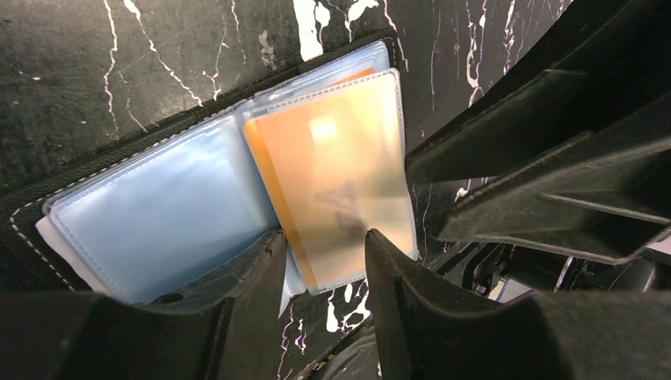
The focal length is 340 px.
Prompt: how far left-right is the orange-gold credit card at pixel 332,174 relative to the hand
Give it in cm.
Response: right: 0.4 centimeters

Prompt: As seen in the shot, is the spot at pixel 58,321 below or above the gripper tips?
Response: below

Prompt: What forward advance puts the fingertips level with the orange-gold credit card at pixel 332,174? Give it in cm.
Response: 0.8 centimeters

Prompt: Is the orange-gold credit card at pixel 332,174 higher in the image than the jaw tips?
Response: yes

